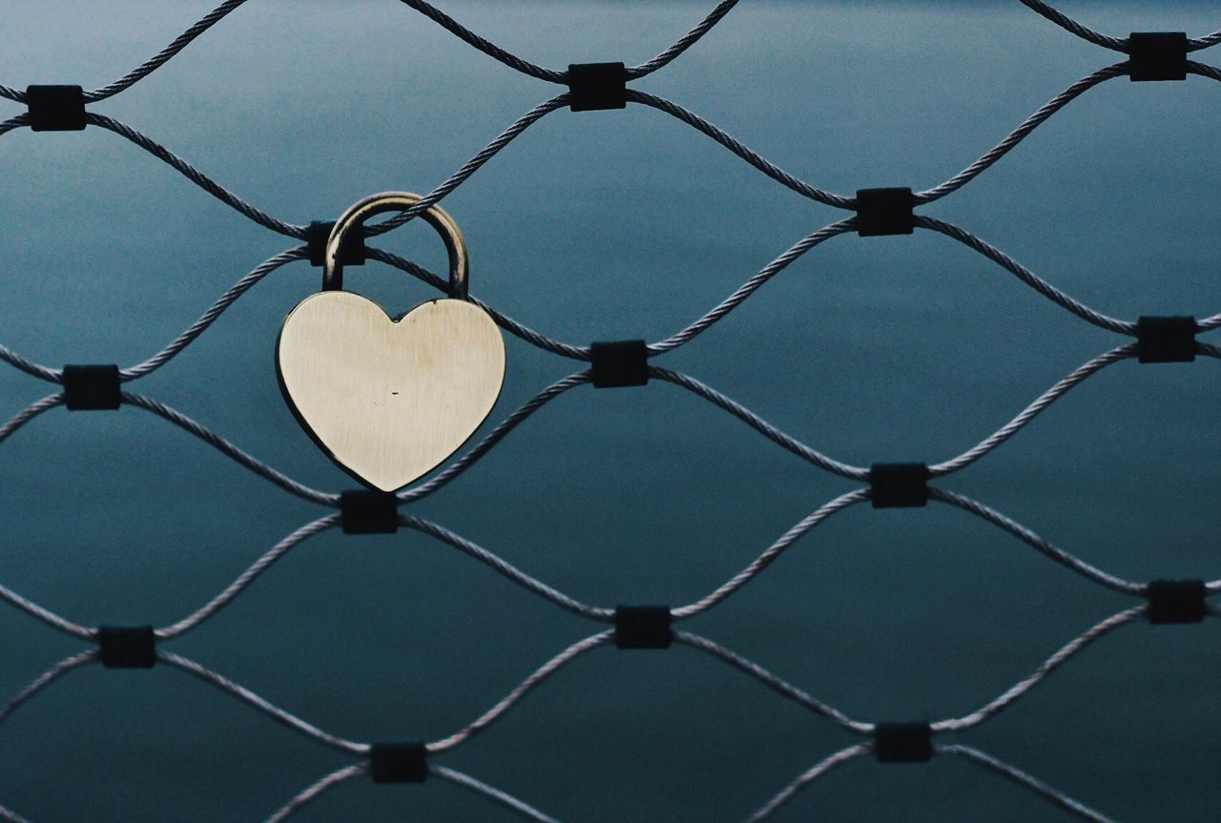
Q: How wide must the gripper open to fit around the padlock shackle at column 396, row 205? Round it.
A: approximately 1 inch
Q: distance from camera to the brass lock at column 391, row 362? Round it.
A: approximately 13 inches
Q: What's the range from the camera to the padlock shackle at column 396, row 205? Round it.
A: approximately 14 inches
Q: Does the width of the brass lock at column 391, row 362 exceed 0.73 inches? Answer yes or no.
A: yes
